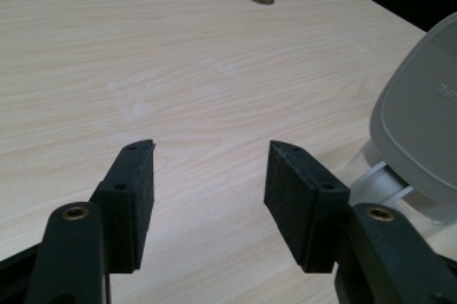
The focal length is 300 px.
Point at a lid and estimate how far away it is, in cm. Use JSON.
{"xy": [434, 118], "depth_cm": 14.5}
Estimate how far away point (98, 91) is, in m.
0.32
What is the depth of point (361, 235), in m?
0.07
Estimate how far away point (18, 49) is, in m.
0.35
